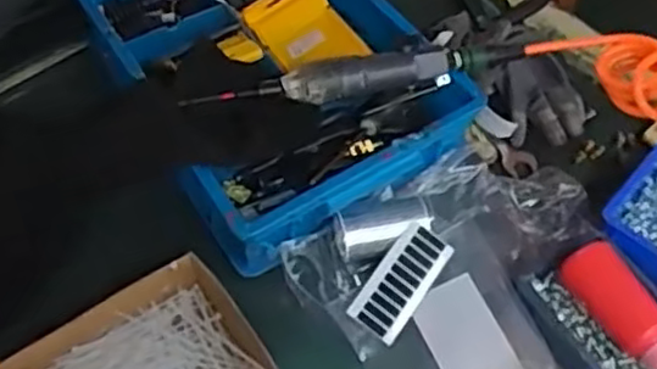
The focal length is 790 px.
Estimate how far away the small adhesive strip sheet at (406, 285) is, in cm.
67.3
